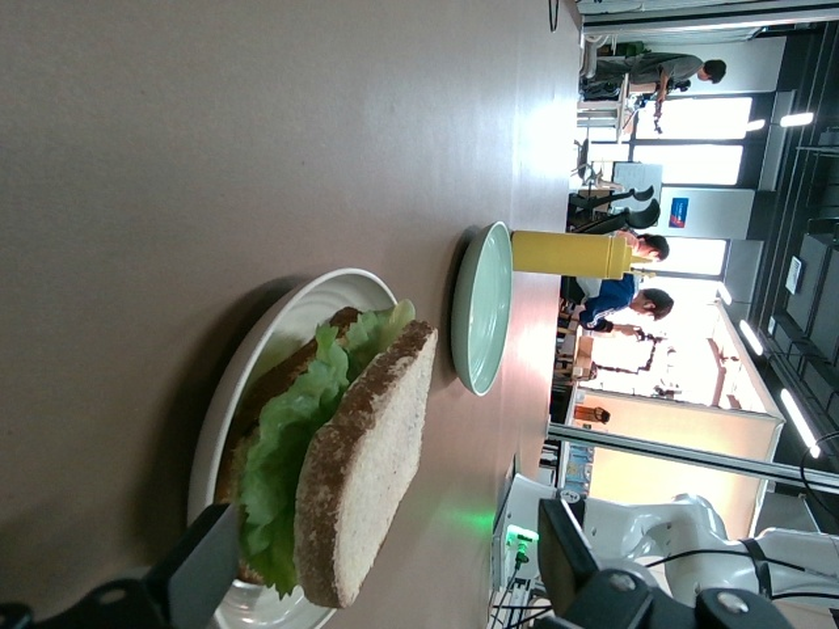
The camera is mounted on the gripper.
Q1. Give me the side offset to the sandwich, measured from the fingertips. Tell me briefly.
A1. Estimate: 3.1 centimeters left.

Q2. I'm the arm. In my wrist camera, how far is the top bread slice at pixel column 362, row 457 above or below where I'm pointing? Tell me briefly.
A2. Move 0.1 centimeters up.

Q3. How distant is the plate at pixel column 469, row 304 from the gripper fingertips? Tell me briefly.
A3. 34.3 centimeters from the fingertips.

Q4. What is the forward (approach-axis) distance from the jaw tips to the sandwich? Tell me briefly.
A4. 3.6 centimeters along the approach axis.

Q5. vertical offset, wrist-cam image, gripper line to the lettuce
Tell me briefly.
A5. 1.9 centimeters up in the wrist view.

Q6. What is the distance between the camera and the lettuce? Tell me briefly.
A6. 21.4 centimeters, roughly.

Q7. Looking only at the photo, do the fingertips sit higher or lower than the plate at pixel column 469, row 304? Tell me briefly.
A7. In the photo, the fingertips appear lower than the plate at pixel column 469, row 304.

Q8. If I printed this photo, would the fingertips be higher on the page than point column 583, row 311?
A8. No.

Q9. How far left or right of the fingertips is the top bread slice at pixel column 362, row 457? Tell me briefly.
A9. Just about 1.5 centimeters left.

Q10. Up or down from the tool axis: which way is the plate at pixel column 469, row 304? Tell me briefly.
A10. Go up.

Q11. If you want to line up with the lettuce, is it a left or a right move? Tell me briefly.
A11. Left!

